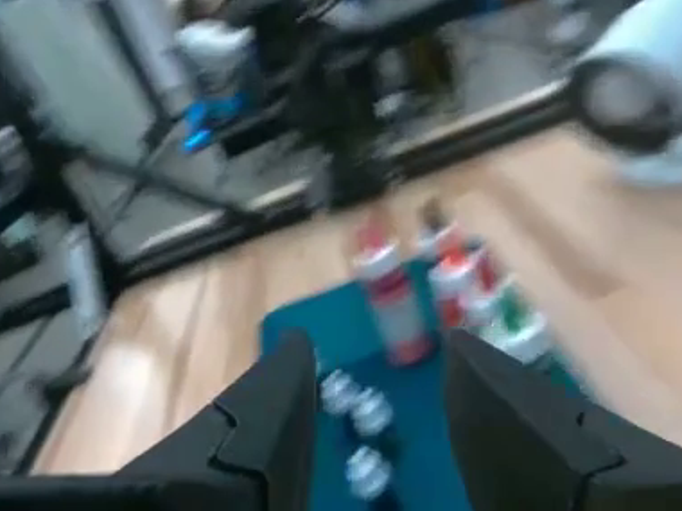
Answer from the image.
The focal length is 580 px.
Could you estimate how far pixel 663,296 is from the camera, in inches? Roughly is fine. Approx. 17in.
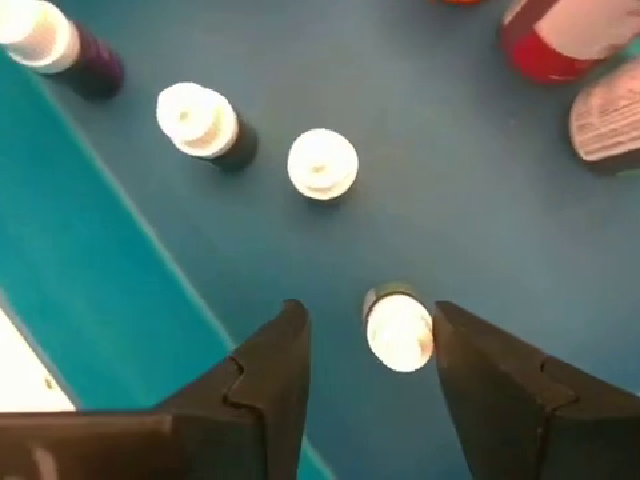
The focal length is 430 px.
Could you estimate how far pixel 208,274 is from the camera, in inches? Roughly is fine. Approx. 6in.
